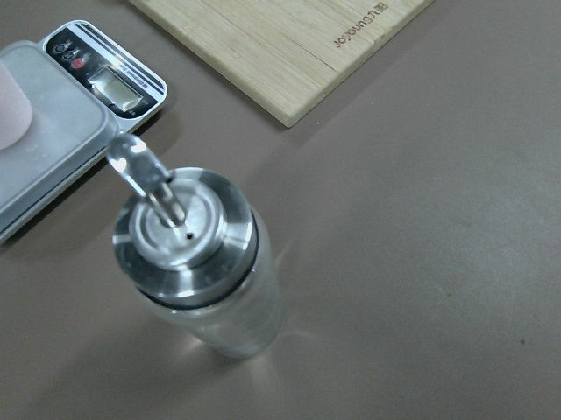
Of the two, pixel (345, 271) and pixel (188, 217), which is closest to the camera?
a. pixel (345, 271)
b. pixel (188, 217)
Answer:
b. pixel (188, 217)
what depth is pixel (76, 323) at
a. 14.2 cm
b. 30.2 cm
Answer:
b. 30.2 cm
How far does pixel (292, 390) lie from the point of view of this shot?
a. 42.2 cm
b. 27.5 cm
c. 11.7 cm
d. 18.0 cm
Answer:
b. 27.5 cm
What depth would a depth sensor at the camera report for pixel (494, 198)?
a. 112.5 cm
b. 60.1 cm
c. 32.1 cm
d. 17.1 cm
Answer:
c. 32.1 cm
How much distance lies between pixel (482, 198) and pixel (478, 108), point to point?
a. 6.2 cm
b. 4.4 cm
c. 8.7 cm
Answer:
c. 8.7 cm
